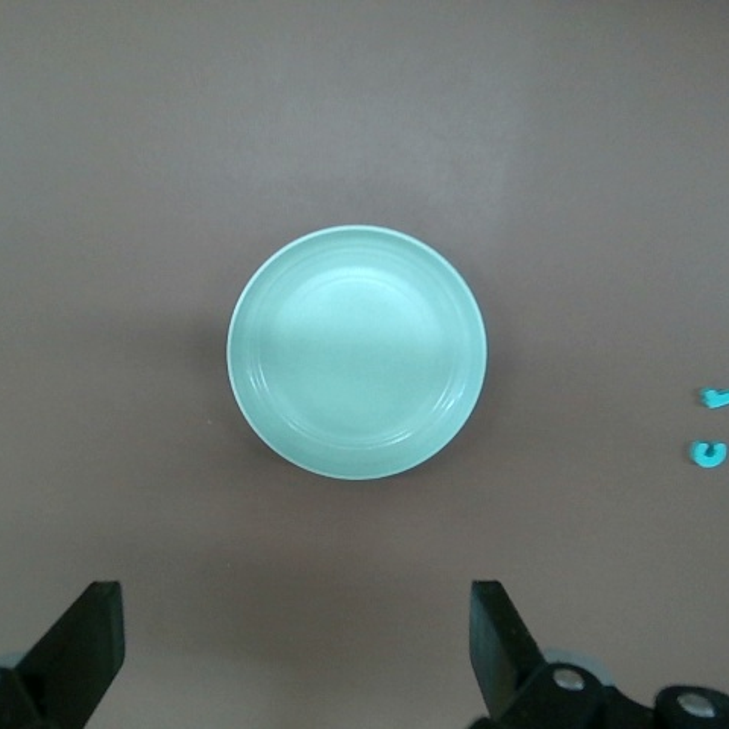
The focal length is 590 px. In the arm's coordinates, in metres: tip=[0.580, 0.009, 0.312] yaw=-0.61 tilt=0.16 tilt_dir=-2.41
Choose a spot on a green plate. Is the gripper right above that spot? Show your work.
Green plate: pixel (356, 345)
Where the gripper would land: (337, 354)
Gap right in the image: about 0.015 m
Gap up in the image: about 0.007 m
Image right, in the arm's axes = (cos(yaw), sin(yaw)) = (cos(-0.61), sin(-0.61)) = (0.820, -0.573)
Image up, in the arm's axes = (-sin(yaw), cos(yaw)) = (0.573, 0.820)
Move = gap right * image right + gap up * image up = 0.015 * (0.820, -0.573) + 0.007 * (0.573, 0.820) = (0.016, -0.003) m
New position = tip + move = (0.580, 0.009) + (0.016, -0.003) = (0.596, 0.006) m
Length of the move = sqrt(0.016^2 + (-0.003)^2) = 0.016 m
Lined up (within 0.02 m)? 0.016 < 0.02, so yes
